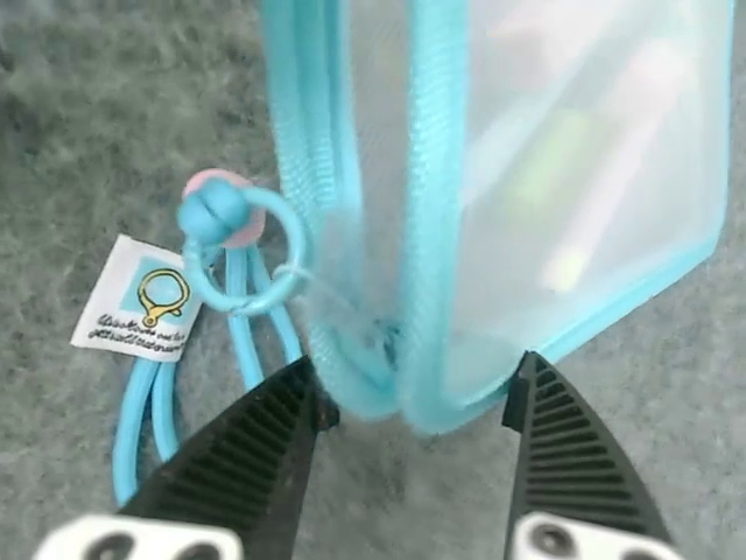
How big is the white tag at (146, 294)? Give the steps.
Physical span ≈ 2.9 cm
Edge pixels: (124, 352), (164, 250)
Span in pixels = sqrt((164 - 124)^2 + (352 - 250)^2) = 110 px
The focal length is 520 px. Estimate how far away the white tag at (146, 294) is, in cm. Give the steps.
Depth = focal length * physical span / span in pixels = 520 * 2.9 / 110 = 13.7 cm
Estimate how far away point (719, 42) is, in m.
0.238
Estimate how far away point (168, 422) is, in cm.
14.6
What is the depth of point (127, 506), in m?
0.077
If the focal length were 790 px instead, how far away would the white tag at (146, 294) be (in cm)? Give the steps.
Depth = focal length * physical span / span in pixels = 790 * 2.9 / 110 = 20.8 cm
